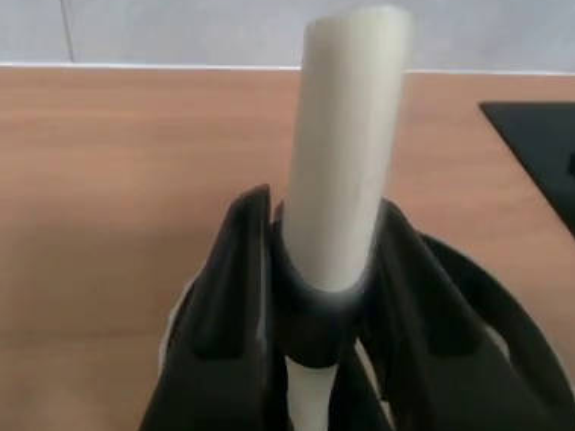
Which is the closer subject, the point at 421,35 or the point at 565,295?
the point at 565,295

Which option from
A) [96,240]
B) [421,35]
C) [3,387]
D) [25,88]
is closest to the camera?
[3,387]

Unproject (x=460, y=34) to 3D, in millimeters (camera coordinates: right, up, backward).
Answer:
(227, 239, -662)

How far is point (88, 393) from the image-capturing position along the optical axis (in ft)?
1.04

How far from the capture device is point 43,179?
428 mm

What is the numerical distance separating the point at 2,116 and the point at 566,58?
0.75m

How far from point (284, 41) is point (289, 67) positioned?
1.37 inches

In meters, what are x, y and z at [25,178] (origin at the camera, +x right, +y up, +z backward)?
(-0.228, 0.032, -0.425)

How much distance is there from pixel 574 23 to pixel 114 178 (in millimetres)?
650

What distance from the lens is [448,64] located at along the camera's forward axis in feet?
2.27

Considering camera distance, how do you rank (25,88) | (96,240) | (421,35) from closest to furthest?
(96,240) → (25,88) → (421,35)

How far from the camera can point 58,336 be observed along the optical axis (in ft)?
1.11

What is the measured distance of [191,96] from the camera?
1.803ft

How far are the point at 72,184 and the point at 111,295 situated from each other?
0.12 meters

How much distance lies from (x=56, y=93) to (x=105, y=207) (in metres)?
0.17

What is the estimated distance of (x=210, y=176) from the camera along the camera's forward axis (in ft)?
1.55

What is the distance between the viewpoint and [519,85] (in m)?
0.71

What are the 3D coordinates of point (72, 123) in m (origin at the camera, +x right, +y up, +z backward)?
(-0.211, 0.090, -0.482)

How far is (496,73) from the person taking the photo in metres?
0.72

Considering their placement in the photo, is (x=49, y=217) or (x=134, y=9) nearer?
(x=49, y=217)

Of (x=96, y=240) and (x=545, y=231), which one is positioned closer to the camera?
(x=96, y=240)

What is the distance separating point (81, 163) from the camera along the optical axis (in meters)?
0.45

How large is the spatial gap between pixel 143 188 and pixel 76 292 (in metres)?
0.12
